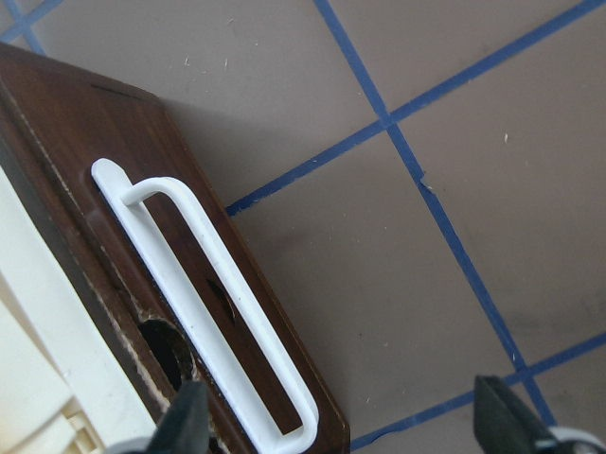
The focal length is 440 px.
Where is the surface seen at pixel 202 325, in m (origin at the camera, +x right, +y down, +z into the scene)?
(-0.057, 0.054, 0.233)

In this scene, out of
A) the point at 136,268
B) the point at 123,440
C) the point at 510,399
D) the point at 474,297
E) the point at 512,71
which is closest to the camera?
the point at 510,399

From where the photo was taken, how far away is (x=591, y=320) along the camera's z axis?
1.183ft

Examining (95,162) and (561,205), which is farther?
(561,205)

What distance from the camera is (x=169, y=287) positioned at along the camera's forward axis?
22.5cm

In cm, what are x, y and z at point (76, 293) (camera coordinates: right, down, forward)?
(-9.9, 3.0, 18.6)

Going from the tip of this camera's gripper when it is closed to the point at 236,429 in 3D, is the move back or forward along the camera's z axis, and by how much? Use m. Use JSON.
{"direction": "forward", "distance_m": 0.065}

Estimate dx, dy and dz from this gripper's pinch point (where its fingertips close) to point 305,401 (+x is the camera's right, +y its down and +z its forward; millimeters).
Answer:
(-13, 34, 72)

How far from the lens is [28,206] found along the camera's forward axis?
0.18 metres

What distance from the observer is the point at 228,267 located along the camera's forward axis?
8.99 inches

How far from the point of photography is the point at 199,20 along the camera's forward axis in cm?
37.0

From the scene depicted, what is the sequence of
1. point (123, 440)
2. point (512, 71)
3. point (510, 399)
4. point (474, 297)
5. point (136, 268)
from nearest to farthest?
point (510, 399)
point (123, 440)
point (136, 268)
point (512, 71)
point (474, 297)

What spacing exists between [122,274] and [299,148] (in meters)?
0.21

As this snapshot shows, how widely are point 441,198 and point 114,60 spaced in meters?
0.31

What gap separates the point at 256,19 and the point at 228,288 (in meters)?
0.24

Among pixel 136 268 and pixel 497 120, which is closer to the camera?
pixel 136 268

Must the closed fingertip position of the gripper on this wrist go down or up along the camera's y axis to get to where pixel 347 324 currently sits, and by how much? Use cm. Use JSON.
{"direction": "down", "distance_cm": 3.0}

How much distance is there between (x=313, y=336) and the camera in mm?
395

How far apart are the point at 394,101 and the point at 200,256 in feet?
0.65

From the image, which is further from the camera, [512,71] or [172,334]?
[512,71]

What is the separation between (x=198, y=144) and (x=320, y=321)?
0.19 meters

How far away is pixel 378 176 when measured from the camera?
36.8cm

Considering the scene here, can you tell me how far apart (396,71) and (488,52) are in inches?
2.83

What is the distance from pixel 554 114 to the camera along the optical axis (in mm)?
343

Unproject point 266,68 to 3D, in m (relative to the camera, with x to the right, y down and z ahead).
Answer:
(-0.035, -0.131, 0.368)

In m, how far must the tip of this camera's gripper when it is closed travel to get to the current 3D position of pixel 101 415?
0.09

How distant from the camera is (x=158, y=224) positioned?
0.26 metres
